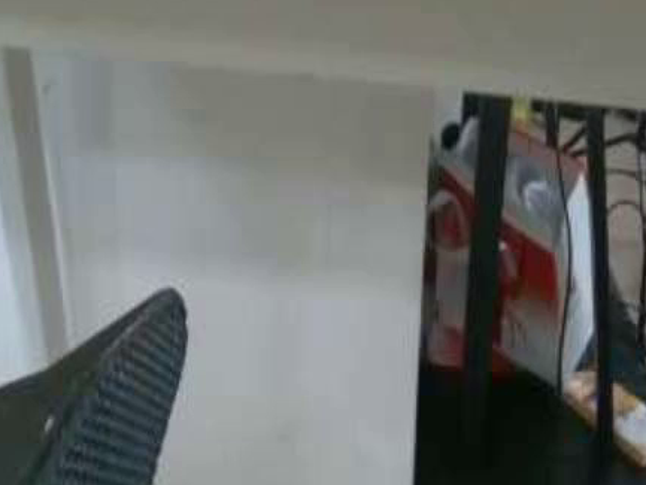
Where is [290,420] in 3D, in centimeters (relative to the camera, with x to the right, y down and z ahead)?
(-3.7, 17.6, 97.6)

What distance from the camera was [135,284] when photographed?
942 millimetres

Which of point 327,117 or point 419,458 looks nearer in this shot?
point 327,117

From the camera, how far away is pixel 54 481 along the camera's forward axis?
3.40 inches

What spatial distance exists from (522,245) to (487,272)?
7.9 cm

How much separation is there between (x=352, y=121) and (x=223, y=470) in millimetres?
413

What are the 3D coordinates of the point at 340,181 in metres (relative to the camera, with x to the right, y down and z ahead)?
(0.026, -0.053, 0.867)

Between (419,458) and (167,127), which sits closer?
(167,127)

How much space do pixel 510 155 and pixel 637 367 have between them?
403 mm

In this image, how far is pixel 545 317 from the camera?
3.579 ft

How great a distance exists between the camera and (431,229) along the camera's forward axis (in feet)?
3.698

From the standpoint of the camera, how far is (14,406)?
3.77 inches

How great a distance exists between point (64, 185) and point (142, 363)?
0.858 metres

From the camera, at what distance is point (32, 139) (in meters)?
0.877

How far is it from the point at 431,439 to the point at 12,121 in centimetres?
65.5

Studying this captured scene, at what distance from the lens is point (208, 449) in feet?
3.306

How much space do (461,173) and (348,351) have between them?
324mm

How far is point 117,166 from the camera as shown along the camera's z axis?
90.1 centimetres

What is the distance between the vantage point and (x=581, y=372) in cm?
118.9

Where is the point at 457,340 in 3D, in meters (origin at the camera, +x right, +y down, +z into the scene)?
(0.238, 0.129, 1.241)
